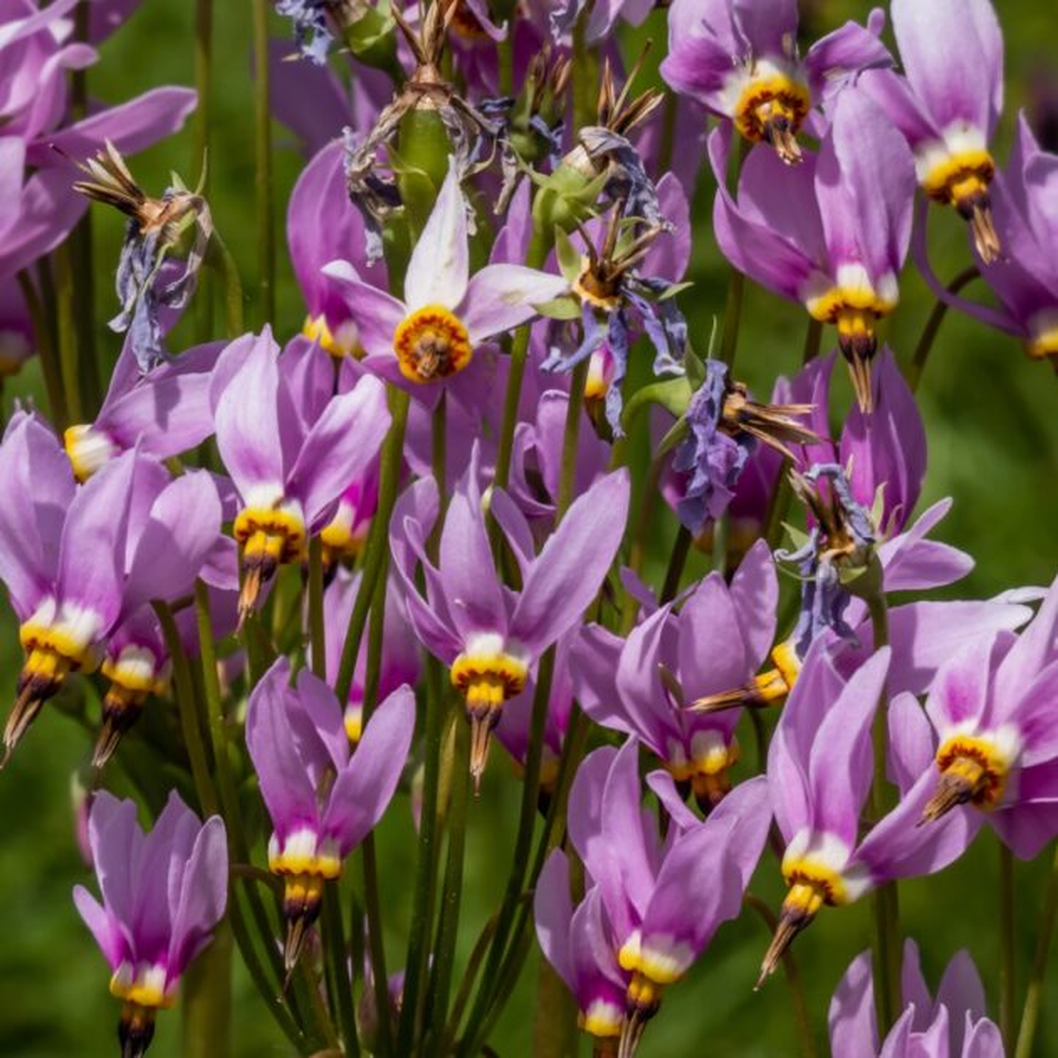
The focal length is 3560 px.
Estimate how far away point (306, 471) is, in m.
0.269
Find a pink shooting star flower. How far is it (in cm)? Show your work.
Location: (838, 800)
Edges: (822, 642), (848, 900)
Span in pixels = sqrt((848 - 822)**2 + (900 - 642)**2) = 259 px
True span ~ 1.9 cm
Depth = focal length * true span / span in pixels = 3560 * 1.9 / 259 = 26.1 cm
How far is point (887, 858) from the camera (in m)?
0.263
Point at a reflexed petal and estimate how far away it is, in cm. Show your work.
Location: (845, 753)
Edges: (828, 832), (884, 647)
Span in pixels = sqrt((884 - 828)**2 + (832 - 647)**2) = 193 px
True span ~ 1.4 cm
Depth = focal length * true span / span in pixels = 3560 * 1.4 / 193 = 25.8 cm
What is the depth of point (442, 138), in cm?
26.8
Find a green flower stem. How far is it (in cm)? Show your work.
Location: (884, 892)
Edges: (880, 586), (884, 1037)
Span in pixels = sqrt((884 - 880)**2 + (1037 - 586)**2) = 451 px
True span ~ 3.4 cm
Depth = focal length * true span / span in pixels = 3560 * 3.4 / 451 = 26.8 cm
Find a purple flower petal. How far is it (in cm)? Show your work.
Location: (571, 565)
Edges: (526, 649), (625, 472)
Span in pixels = sqrt((625 - 526)**2 + (649 - 472)**2) = 203 px
True span ~ 1.5 cm
Depth = focal length * true span / span in pixels = 3560 * 1.5 / 203 = 26.3 cm
